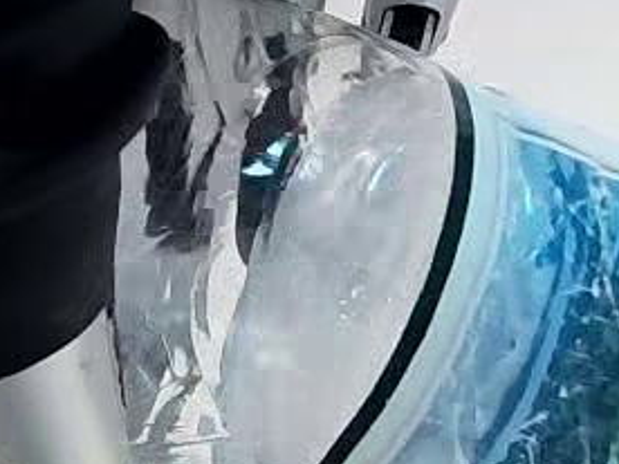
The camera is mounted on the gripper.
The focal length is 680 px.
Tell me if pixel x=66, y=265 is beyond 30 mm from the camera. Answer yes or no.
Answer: yes
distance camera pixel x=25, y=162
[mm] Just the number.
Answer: 46
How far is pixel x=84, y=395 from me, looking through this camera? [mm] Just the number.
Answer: 60
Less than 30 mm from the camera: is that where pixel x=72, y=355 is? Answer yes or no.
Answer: no
